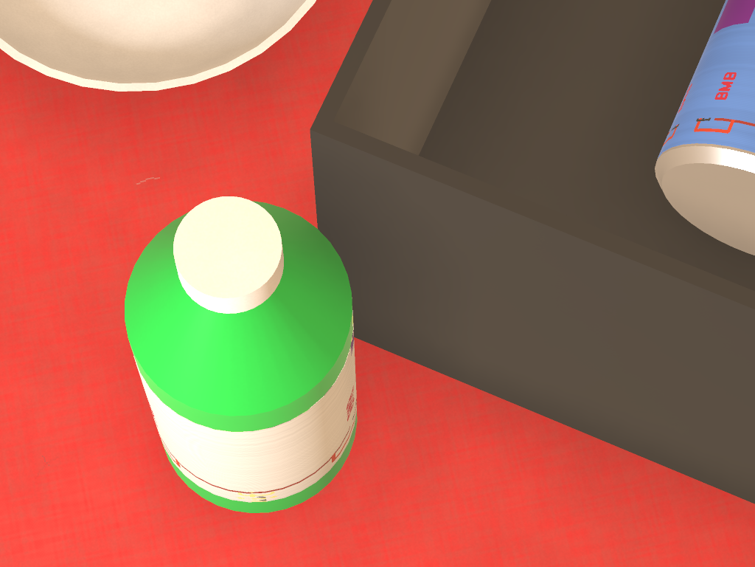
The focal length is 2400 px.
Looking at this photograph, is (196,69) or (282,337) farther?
(196,69)

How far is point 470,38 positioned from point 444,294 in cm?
14.2

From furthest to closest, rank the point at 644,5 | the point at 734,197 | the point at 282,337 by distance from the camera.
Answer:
the point at 644,5 → the point at 734,197 → the point at 282,337

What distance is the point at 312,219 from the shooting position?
841 millimetres

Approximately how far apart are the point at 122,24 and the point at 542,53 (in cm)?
15.1

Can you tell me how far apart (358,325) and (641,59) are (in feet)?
0.476

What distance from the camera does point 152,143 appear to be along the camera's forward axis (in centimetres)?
85.1

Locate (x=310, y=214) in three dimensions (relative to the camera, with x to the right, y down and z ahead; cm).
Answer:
(-2.4, -2.4, 84.1)

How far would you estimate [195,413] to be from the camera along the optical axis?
2.309 feet

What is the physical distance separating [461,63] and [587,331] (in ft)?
0.550

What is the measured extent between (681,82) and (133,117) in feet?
0.641

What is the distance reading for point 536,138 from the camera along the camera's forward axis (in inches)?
33.37

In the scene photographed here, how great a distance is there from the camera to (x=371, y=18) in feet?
2.228

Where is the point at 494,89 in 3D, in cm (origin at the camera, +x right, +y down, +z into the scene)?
(4.2, -6.9, 85.4)

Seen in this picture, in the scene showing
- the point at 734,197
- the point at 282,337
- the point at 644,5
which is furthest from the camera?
the point at 644,5

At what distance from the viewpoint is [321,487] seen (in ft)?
2.641

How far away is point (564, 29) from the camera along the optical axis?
0.862 meters

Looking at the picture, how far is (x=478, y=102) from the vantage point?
85.2 centimetres

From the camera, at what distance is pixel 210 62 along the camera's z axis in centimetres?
83.8

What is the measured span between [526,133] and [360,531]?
15.4 cm

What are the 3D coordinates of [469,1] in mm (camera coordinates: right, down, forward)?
(31, -96, 818)

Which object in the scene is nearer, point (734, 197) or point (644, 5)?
point (734, 197)
